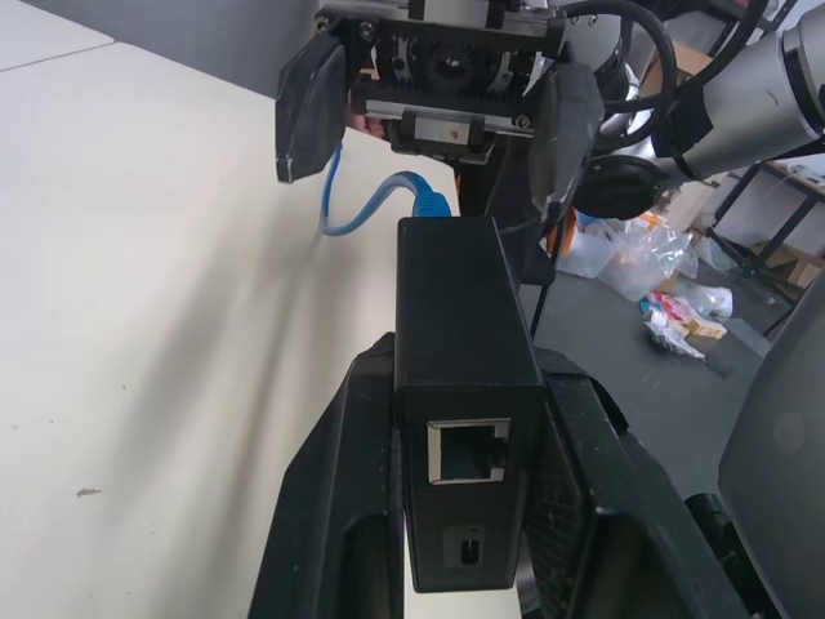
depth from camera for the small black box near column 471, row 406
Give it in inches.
2.6 in
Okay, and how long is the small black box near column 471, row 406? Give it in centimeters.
6.9 cm
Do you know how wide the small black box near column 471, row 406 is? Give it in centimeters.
1.9 cm
